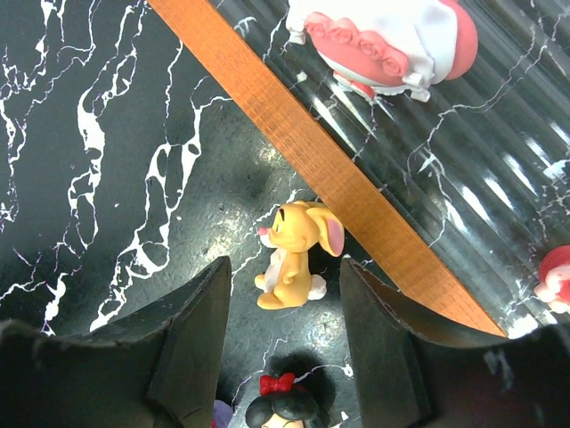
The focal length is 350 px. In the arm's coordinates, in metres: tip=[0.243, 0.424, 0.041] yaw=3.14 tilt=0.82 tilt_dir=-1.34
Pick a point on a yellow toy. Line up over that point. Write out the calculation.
Yellow toy: pixel (304, 225)
Going straight down, the gripper lands at: (287, 260)
Gap right in the picture ≈ 0.008 m
Gap up in the picture ≈ 0.016 m
Picture right, in the arm's axes = (cos(yaw), sin(yaw)) = (cos(3.14), sin(3.14)) = (-1.000, 0.002)
Picture up, in the arm's axes = (-sin(yaw), cos(yaw)) = (-0.002, -1.000)
Move = gap right × picture right + gap up × picture up = 0.008 × (-1.000, 0.002) + 0.016 × (-0.002, -1.000) = (-0.008, -0.016) m
New position = tip + move = (0.243, 0.424) + (-0.008, -0.016) = (0.235, 0.408) m
Length of the move = √((-0.008)² + (-0.016)²) = 0.018 m
Lined up already (within 0.02 m)? 0.018 < 0.02, so yes
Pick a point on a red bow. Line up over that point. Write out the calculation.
Red bow: pixel (270, 383)
Going straight down, the gripper lands at: (287, 260)
Gap right in the picture ≈ -0.012 m
Gap up in the picture ≈ -0.064 m
Picture right, in the arm's axes = (cos(yaw), sin(yaw)) = (cos(3.14), sin(3.14)) = (-1.000, 0.002)
Picture up, in the arm's axes = (-sin(yaw), cos(yaw)) = (-0.002, -1.000)
Move = gap right × picture right + gap up × picture up = -0.012 × (-1.000, 0.002) + (-0.064) × (-0.002, -1.000) = (0.012, 0.064) m
New position = tip + move = (0.243, 0.424) + (0.012, 0.064) = (0.255, 0.488) m
Length of the move = √(0.012² + 0.064²) = 0.065 m
Lined up already (within 0.02 m)? 0.065 ≥ 0.02, so no
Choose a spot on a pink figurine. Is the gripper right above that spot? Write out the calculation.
Pink figurine: pixel (385, 46)
Going straight down, the gripper lands at: (287, 260)
Gap right in the picture ≈ 0.040 m
Gap up in the picture ≈ 0.068 m
Picture right, in the arm's axes = (cos(yaw), sin(yaw)) = (cos(3.14), sin(3.14)) = (-1.000, 0.002)
Picture up, in the arm's axes = (-sin(yaw), cos(yaw)) = (-0.002, -1.000)
Move = gap right × picture right + gap up × picture up = 0.040 × (-1.000, 0.002) + 0.068 × (-0.002, -1.000) = (-0.040, -0.068) m
New position = tip + move = (0.243, 0.424) + (-0.040, -0.068) = (0.203, 0.356) m
Length of the move = √((-0.040)² + (-0.068)²) = 0.079 m
Lined up (within 0.02 m)? 0.079 ≥ 0.02, so no
